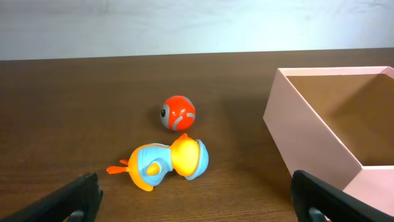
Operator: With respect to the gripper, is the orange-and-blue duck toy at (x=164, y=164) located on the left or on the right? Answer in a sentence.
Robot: With respect to the fingers, the orange-and-blue duck toy at (x=164, y=164) is located on the left.
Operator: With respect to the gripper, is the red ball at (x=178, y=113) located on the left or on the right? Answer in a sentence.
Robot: With respect to the fingers, the red ball at (x=178, y=113) is located on the left.
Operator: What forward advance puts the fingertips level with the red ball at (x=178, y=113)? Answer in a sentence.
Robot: The gripper's remaining advance to be level with the red ball at (x=178, y=113) is 20.6 centimetres.
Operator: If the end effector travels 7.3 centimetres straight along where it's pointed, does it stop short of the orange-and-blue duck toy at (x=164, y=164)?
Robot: yes
